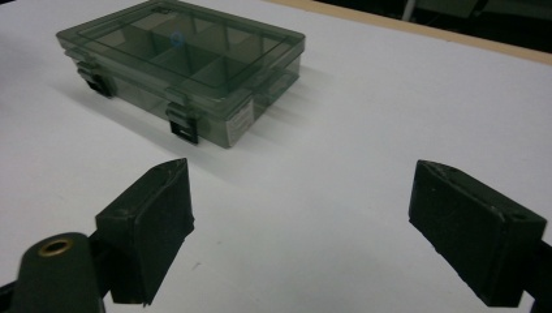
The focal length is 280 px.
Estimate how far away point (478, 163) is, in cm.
22.5
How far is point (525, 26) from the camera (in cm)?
85.6
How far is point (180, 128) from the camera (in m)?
0.234
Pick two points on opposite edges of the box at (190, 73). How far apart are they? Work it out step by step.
Physical size ≈ 20.8 cm
Edges: (58, 38), (278, 96)
Size in pixels = √((278 - 58)² + (96 - 38)²) = 228 px
